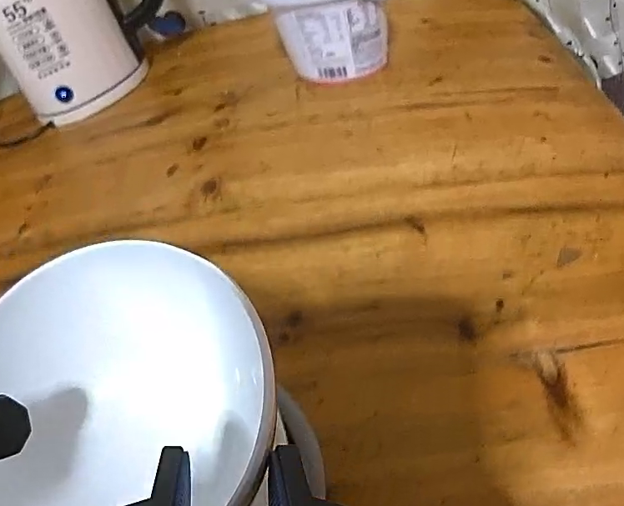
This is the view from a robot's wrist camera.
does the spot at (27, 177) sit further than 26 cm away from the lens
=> Yes
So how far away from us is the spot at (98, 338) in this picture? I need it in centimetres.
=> 16.5 cm
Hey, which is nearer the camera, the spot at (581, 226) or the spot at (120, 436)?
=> The spot at (120, 436)
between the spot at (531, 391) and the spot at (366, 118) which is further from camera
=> The spot at (366, 118)
